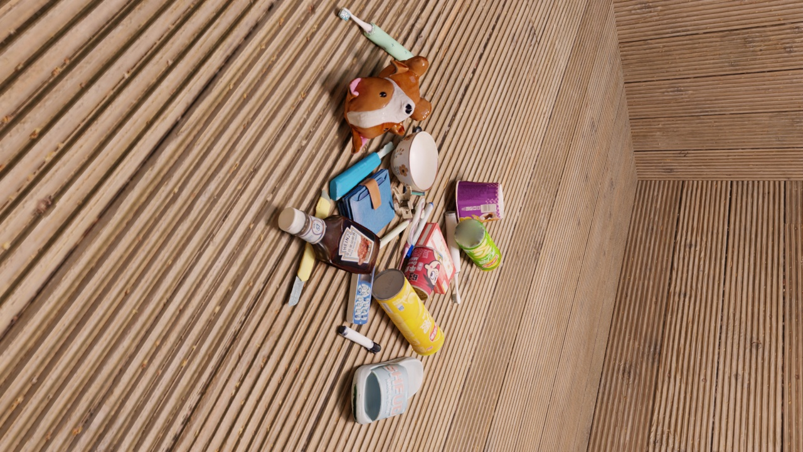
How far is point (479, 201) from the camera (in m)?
1.269
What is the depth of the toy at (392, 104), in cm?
97.9
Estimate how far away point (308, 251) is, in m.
0.882
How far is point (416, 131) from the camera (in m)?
1.147
